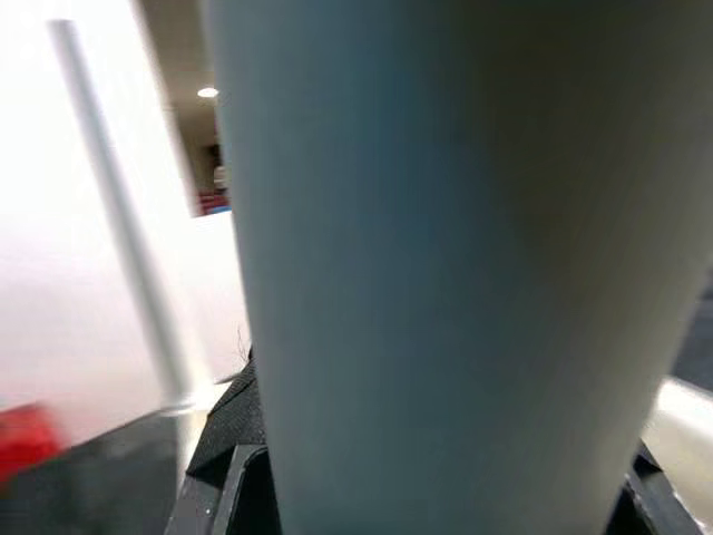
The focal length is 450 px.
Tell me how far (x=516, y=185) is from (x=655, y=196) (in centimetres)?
1.3

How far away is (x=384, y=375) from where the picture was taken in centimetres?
4.8

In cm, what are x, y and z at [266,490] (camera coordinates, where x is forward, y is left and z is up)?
(6.6, 1.4, -3.4)

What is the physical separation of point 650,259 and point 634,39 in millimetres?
20

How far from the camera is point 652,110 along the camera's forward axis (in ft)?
0.12

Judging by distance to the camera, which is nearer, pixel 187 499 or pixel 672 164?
pixel 672 164

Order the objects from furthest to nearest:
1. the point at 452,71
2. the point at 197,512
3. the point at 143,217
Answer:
the point at 143,217
the point at 197,512
the point at 452,71

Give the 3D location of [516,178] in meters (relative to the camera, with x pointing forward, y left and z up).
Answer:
(0.038, -0.013, 0.007)

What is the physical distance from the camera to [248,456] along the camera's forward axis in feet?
0.21

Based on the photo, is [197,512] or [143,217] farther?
[143,217]

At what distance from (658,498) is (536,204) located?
0.05 meters

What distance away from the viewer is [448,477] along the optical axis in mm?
53

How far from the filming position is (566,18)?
0.110 ft

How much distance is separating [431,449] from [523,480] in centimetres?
1.2

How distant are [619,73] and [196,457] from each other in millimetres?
70

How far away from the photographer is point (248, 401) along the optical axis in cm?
7.5

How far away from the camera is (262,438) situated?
0.220 feet

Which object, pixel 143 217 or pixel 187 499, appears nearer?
pixel 187 499

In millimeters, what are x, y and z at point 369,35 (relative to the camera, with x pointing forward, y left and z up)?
(36, -1, 18)

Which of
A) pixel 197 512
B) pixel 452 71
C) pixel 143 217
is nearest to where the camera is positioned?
pixel 452 71

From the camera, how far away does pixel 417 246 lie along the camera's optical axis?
0.04 m

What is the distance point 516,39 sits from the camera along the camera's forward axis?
34 mm
